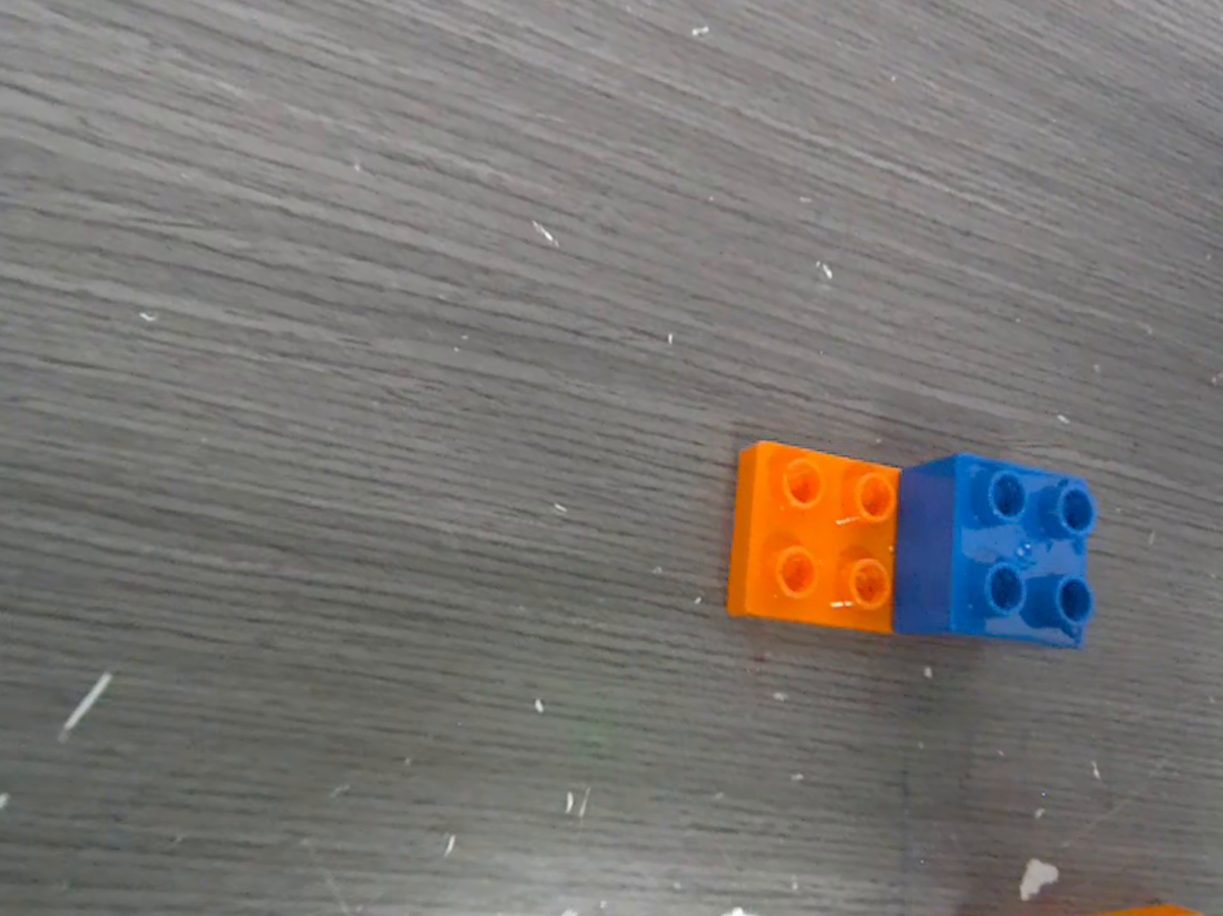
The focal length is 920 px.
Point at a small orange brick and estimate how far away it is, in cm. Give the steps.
Location: (816, 504)
Endpoints: (809, 622), (823, 452)
Size in pixels = √((823 - 809)² + (622 - 452)²) = 171 px
Actual size ≈ 3.2 cm
Distance = focal length × actual size / size in pixels = 920 × 3.2 / 171 = 17.2 cm
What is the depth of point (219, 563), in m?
0.150
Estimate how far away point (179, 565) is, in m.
0.148
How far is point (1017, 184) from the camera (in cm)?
22.5
